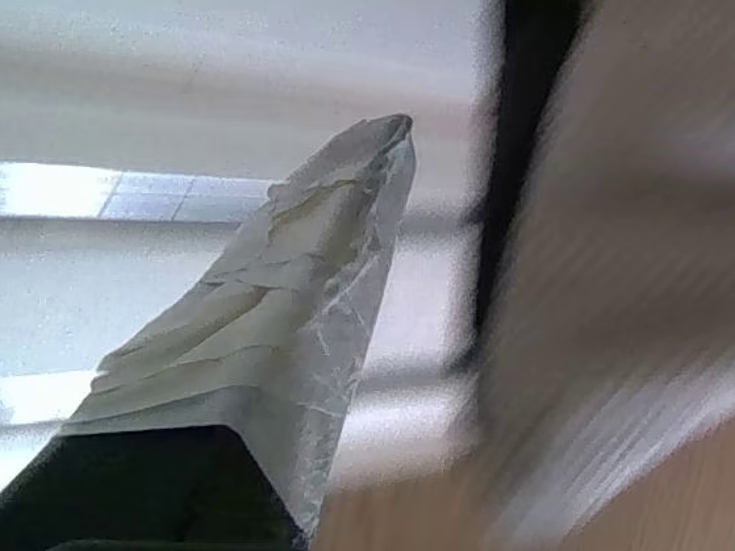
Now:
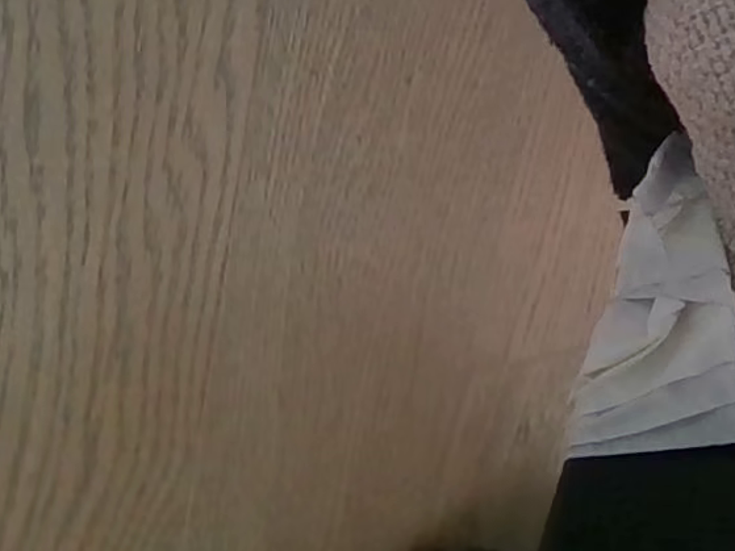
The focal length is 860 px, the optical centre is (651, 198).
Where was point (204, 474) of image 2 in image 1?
out of view
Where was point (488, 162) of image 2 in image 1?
[634, 508]
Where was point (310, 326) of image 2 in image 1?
out of view
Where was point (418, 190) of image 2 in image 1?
out of view
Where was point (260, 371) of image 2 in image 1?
out of view
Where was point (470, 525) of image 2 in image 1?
out of view
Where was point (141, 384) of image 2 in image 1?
out of view
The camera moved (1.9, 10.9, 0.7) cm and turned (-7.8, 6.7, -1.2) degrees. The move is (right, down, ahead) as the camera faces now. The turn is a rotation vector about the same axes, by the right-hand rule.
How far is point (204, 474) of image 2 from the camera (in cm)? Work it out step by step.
Match in image 1: out of view, so can't triangulate
Depth by eye ~ 36.3 cm
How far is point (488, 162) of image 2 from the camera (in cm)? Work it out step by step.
Match in image 1: (634, 508)
Lens distortion: small
With the camera's turn undone = (634, 508) rotated by (7.8, -6.7, 1.2) degrees = (530, 382)
Parallax in y = 382 - 162 = 220 px
Pixels from centre = 382 - 198 = 184 px
Depth = (focal length * move down - pixels from centre * move ahead) / parallax = (860 * 10.9 - 184 * 0.7) / 220 = (9374 - 128.8) / 220 = 9245.2 / 220 = 42.0 cm
